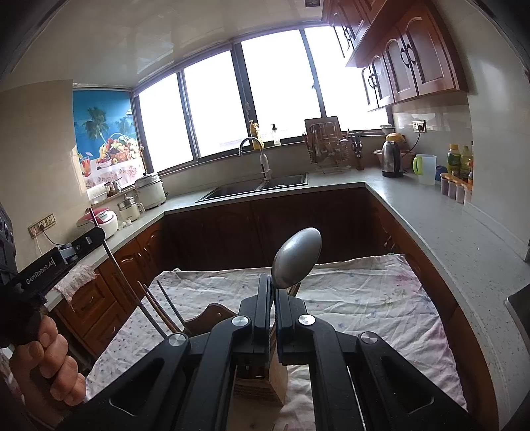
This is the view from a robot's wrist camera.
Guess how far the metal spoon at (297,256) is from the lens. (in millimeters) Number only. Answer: 102
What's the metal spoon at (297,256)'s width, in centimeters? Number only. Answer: 2.0
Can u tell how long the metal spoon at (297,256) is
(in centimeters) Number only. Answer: 3.9
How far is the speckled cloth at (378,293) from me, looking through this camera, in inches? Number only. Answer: 16.0
